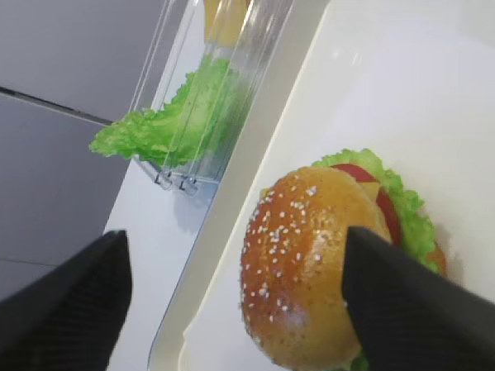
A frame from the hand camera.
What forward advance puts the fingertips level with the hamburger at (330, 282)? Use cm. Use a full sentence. The forward offset of the hamburger at (330, 282) from the gripper's fingertips along the gripper's pointing direction is 2.5 centimeters.
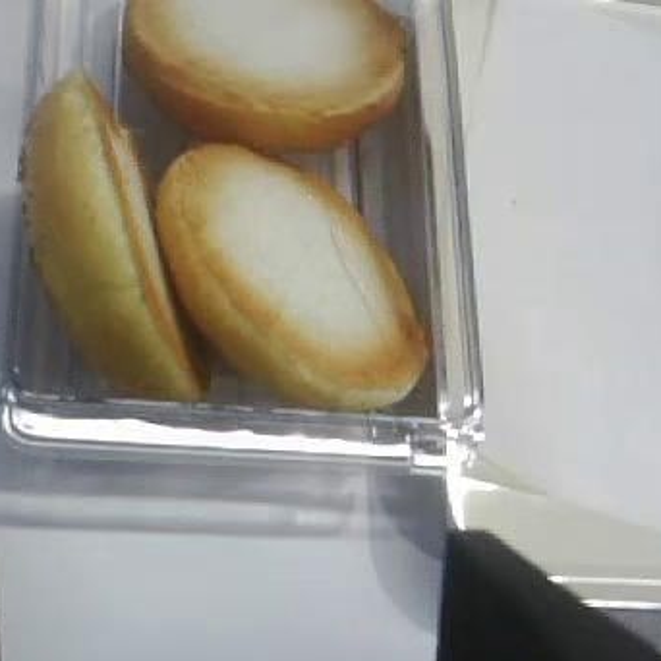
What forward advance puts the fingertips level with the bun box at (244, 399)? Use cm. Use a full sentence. The forward offset of the bun box at (244, 399) from the gripper's fingertips along the gripper's pointing direction is 14.2 centimeters.
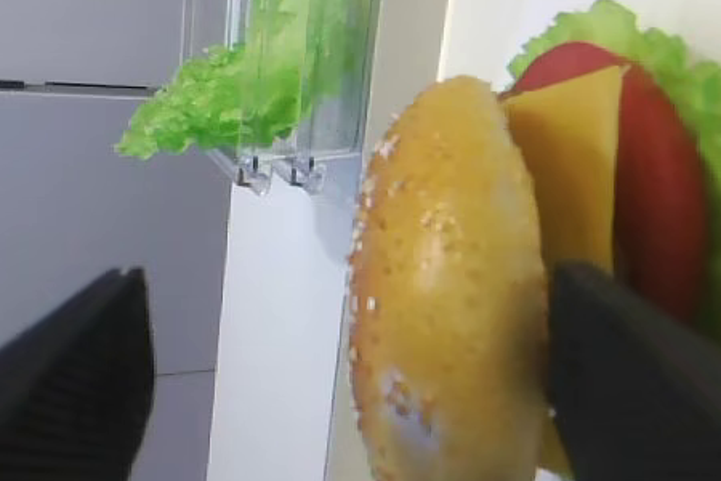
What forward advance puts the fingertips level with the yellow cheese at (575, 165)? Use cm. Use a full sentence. The forward offset of the yellow cheese at (575, 165) from the gripper's fingertips along the gripper's pointing direction is 4.9 centimeters.
